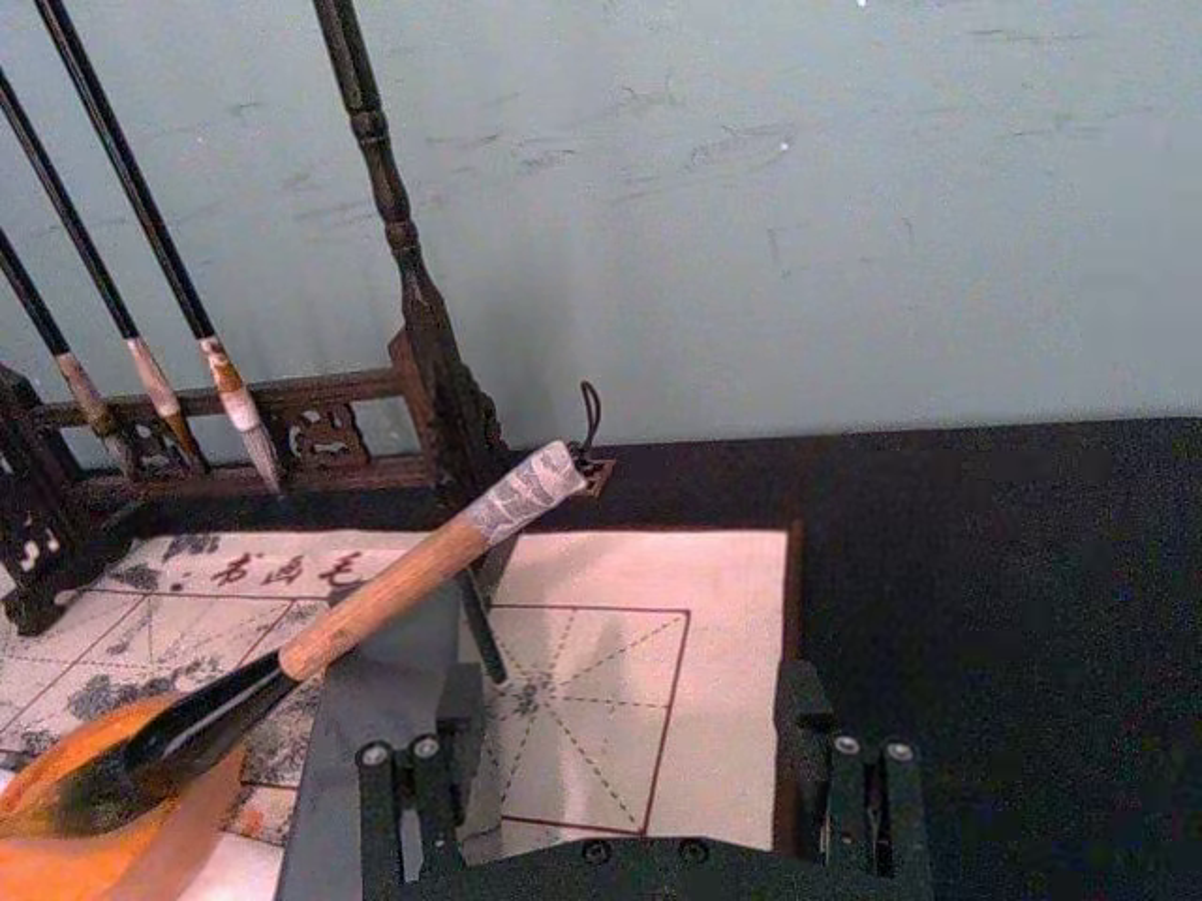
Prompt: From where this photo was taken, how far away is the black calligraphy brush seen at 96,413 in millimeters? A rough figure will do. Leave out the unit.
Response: 347

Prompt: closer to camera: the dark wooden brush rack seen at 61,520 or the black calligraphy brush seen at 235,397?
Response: black calligraphy brush

